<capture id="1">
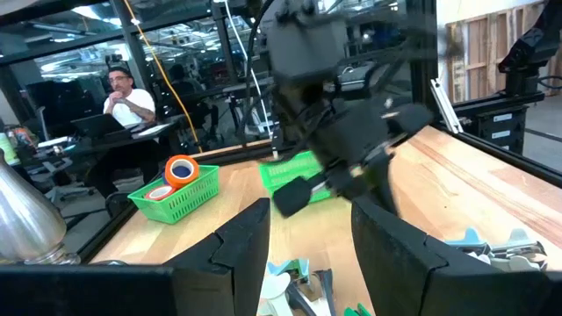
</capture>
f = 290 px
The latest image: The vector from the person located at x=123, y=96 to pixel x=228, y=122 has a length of 1.07 meters.
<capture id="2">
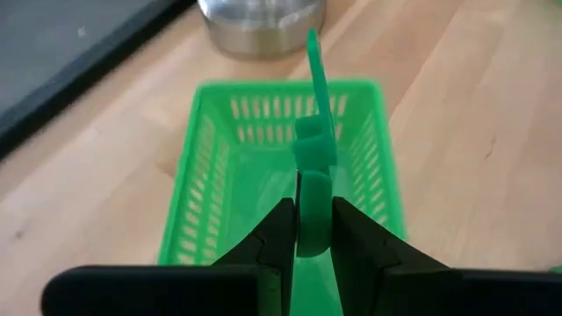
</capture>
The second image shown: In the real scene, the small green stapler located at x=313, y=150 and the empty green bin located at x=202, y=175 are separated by 0.10 meters, point to point.
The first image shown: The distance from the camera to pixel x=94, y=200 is 3.04 meters.
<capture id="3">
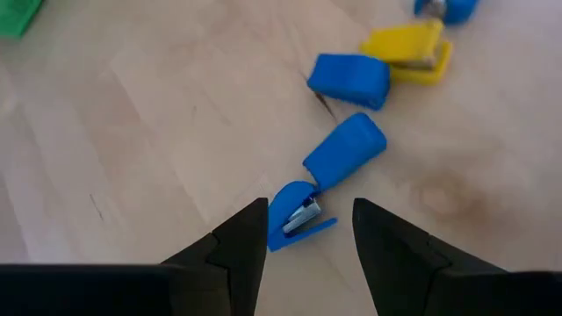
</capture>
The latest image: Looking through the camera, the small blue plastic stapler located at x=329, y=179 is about 0.14 meters away.
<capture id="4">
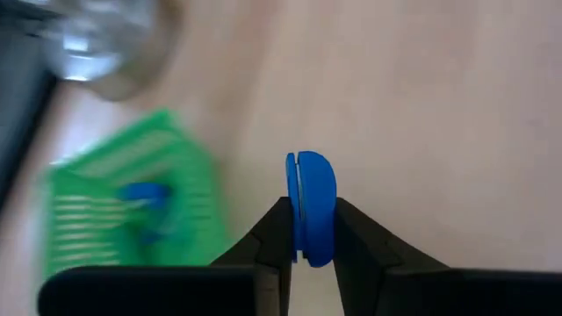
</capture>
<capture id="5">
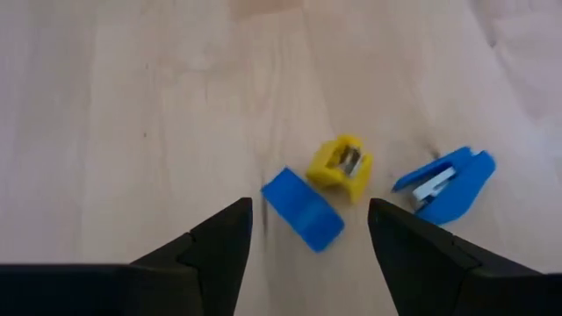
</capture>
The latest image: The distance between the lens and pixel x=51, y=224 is 0.15 meters.
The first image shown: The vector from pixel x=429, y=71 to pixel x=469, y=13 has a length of 2.95 meters.
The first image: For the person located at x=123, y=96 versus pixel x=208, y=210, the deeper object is the person located at x=123, y=96.
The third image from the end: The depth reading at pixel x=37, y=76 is 0.26 meters.
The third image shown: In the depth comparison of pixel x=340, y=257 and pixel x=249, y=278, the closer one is pixel x=249, y=278.
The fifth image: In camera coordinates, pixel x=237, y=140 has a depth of 0.16 meters.
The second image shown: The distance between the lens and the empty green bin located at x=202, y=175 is 0.17 meters.
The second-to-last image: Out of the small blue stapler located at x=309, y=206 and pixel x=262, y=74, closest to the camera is the small blue stapler located at x=309, y=206.
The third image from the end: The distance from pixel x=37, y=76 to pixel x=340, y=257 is 0.31 meters.
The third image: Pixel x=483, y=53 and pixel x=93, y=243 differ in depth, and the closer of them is pixel x=483, y=53.
